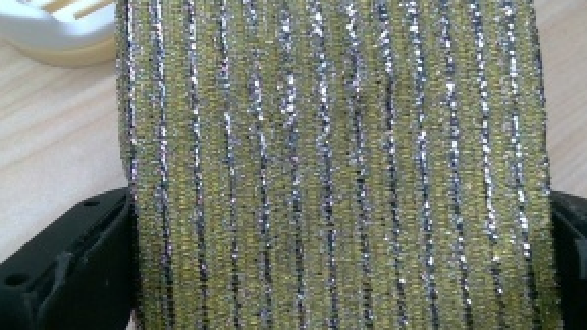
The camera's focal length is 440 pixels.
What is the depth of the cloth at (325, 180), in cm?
8.1
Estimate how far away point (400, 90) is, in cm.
8.2
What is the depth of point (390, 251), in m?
0.080
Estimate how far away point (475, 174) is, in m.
0.081
